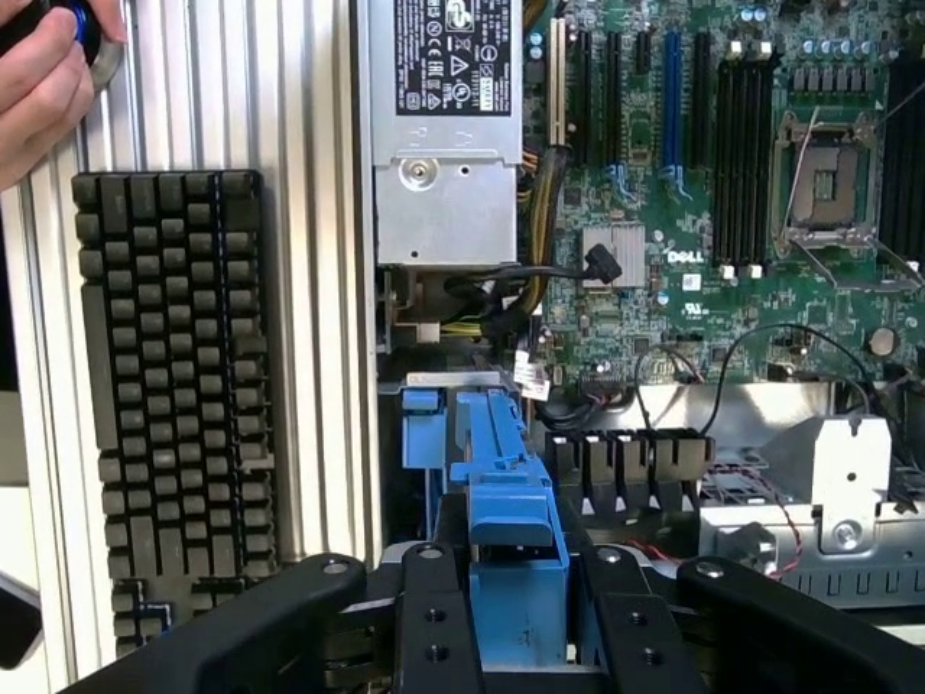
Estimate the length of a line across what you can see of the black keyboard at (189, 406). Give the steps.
Physical span ≈ 12.1 cm
Edge pixels: (95, 414), (272, 400)
Apparent span = √((272 - 95)² + (414 - 400)²) = 178 px
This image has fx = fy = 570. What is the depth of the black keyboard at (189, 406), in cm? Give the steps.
Depth = focal length × physical span / apparent span = 570 × 12.1 / 178 = 38.7 cm
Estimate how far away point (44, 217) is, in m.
0.409
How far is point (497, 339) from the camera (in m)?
0.360
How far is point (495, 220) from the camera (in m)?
0.255
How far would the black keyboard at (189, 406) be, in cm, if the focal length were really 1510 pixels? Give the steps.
Depth = focal length × physical span / apparent span = 1510 × 12.1 / 178 = 102.6 cm
